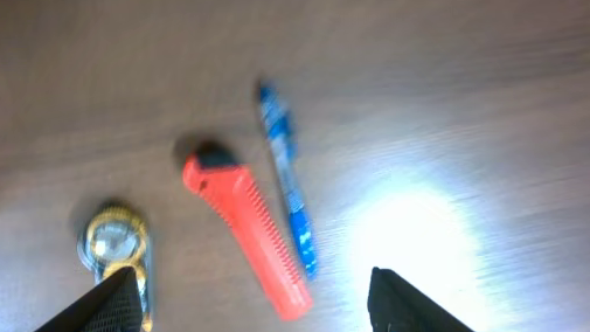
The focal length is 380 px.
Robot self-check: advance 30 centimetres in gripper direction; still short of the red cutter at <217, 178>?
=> no
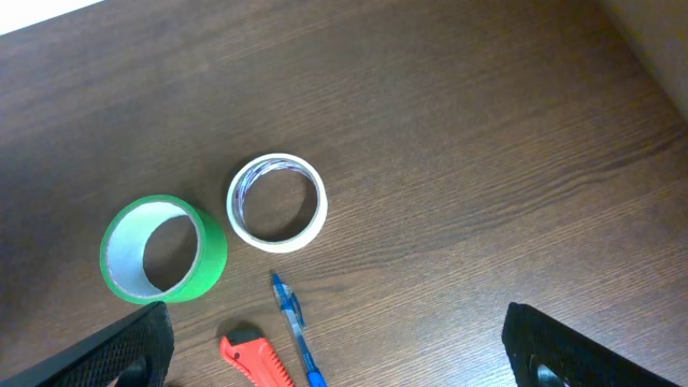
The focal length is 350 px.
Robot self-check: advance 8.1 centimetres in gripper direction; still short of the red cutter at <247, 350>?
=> yes
